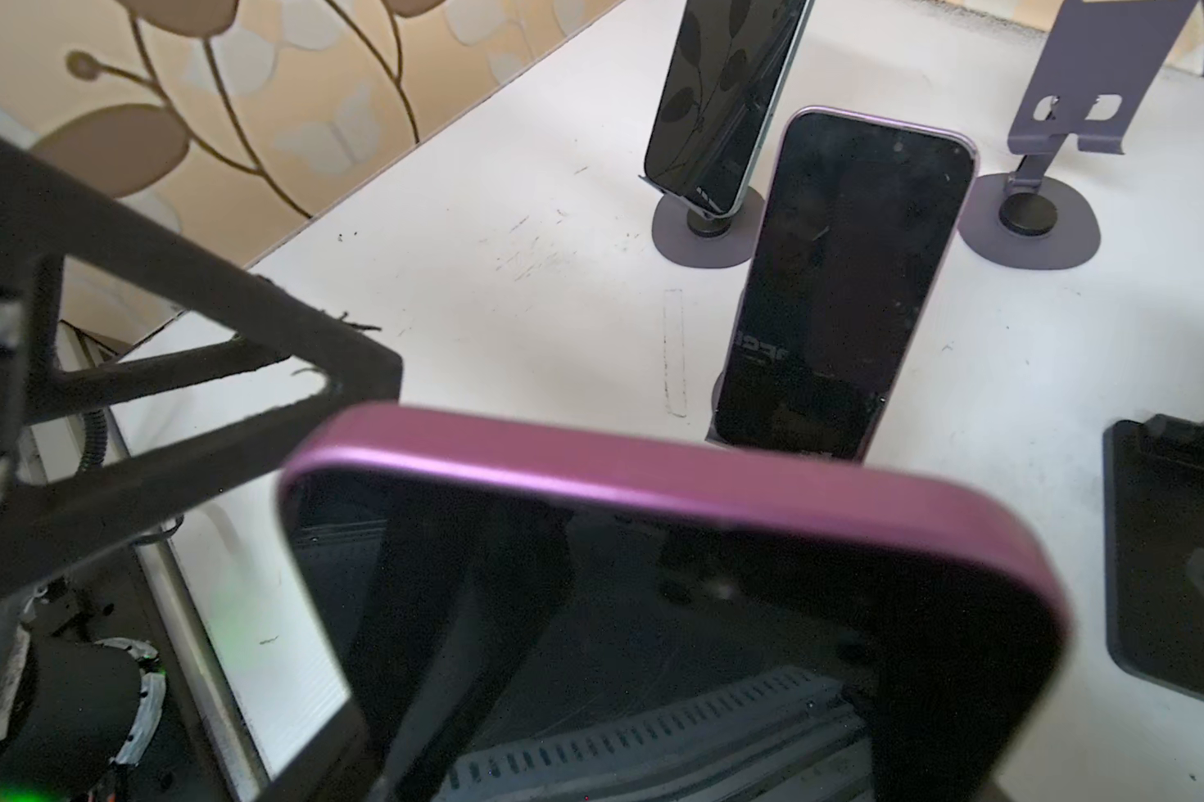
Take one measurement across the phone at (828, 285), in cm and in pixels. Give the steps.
Actual size ≈ 7.0 cm
Edge pixels: (750, 265), (922, 309)
Size in pixels = √((922 - 750)² + (309 - 265)²) = 178 px
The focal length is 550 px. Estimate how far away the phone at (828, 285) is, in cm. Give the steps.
Distance = focal length × actual size / size in pixels = 550 × 7.0 / 178 = 21.6 cm
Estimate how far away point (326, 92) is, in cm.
48.5
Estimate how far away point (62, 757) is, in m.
0.232
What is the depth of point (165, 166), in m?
0.430
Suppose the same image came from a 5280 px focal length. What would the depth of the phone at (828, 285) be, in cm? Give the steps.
Distance = focal length × actual size / size in pixels = 5280 × 7.0 / 178 = 207.6 cm
